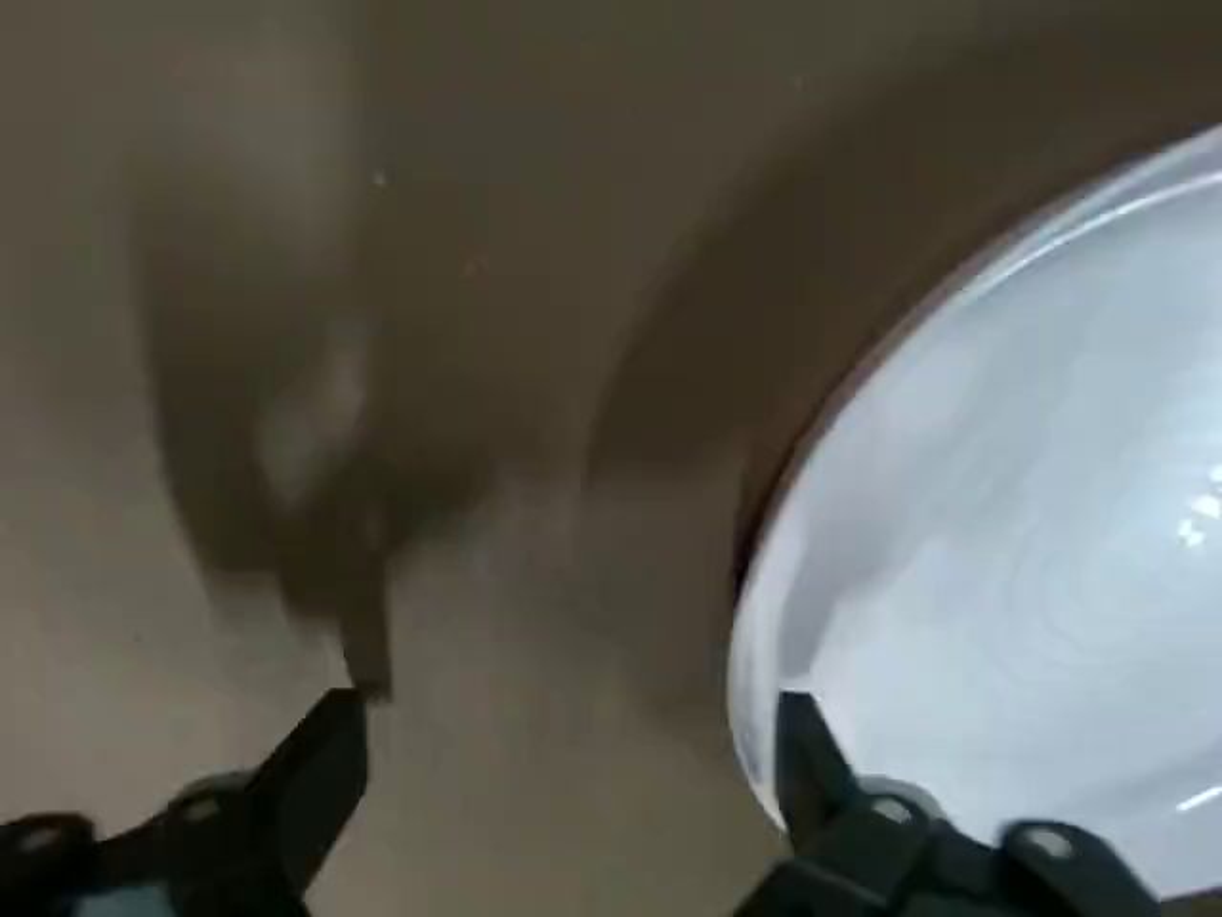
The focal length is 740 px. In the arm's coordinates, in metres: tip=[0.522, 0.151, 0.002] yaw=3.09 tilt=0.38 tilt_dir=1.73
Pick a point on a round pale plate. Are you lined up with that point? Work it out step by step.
Round pale plate: at (993, 572)
Going straight down, the gripper lands at: (574, 684)
Error right in the picture ≈ 0.085 m
Error up in the picture ≈ 0.030 m
Picture right, in the arm's axes = (cos(yaw), sin(yaw)) = (cos(3.09), sin(3.09)) = (-0.999, 0.052)
Picture up, in the arm's axes = (-sin(yaw), cos(yaw)) = (-0.052, -0.999)
Move = error right × picture right + error up × picture up = 0.085 × (-0.999, 0.052) + 0.030 × (-0.052, -0.999) = (-0.086, -0.026) m
Goal = tip + move = (0.522, 0.151) + (-0.086, -0.026) = (0.436, 0.125) m
Length of the move = √((-0.086)² + (-0.026)²) = 0.090 m
Lined up (within 0.02 m)? 0.090 ≥ 0.02, so no
